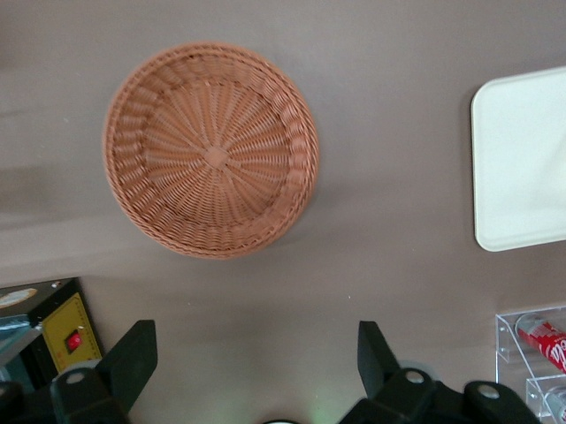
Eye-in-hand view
### What movement along the gripper's own three axes takes its tips to the basket at pixel (x=210, y=150)?
(A) 0.098 m to the right; 0.091 m down; 0.368 m forward
(B) 0.098 m to the left; 0.091 m down; 0.368 m forward
(C) 0.098 m to the left; 0.091 m up; 0.368 m forward
(D) 0.098 m to the right; 0.091 m up; 0.368 m forward
C

